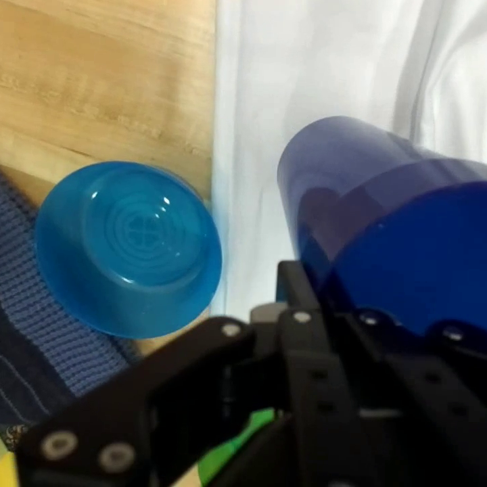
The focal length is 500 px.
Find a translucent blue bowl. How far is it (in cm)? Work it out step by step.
Pixel: (128, 239)
Edge pixels: (35, 231), (220, 268)
Size in the image = √((220 − 35)² + (268 − 231)²) = 189 px
True size ≈ 12.1 cm
Depth = focal length × true size / size in the image = 500 × 12.1 / 189 = 32.0 cm
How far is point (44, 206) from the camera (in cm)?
30.0
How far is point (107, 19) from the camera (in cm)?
30.0
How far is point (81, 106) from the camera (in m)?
0.322
